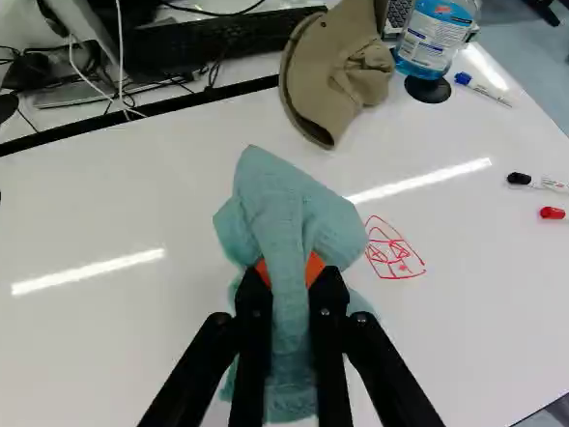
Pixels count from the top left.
Input: distance camera the crumpled tan fabric hat near (333, 71)
Give it in millimeters. Reply in plain English.
Output: 421 millimetres from the camera.
Input: what is distance between the long white table near (97, 355) and the crumpled tan fabric hat near (333, 71)
Give it in millimeters. Reply in plain English.
Output: Best guess: 559 millimetres.
Input: How far is pixel (361, 35) located from pixel (385, 26), in millimeters? Reply in plain English.
Output: Roughly 80 millimetres.
Input: Compared with the long white table near (97, 355), is pixel (447, 241) closer to the camera? Reply YES or NO.
Output: NO
Input: Please give distance of pixel (528, 76) from pixel (489, 421). Give it in millimeters. Reply in plain English.
Output: 2278 millimetres
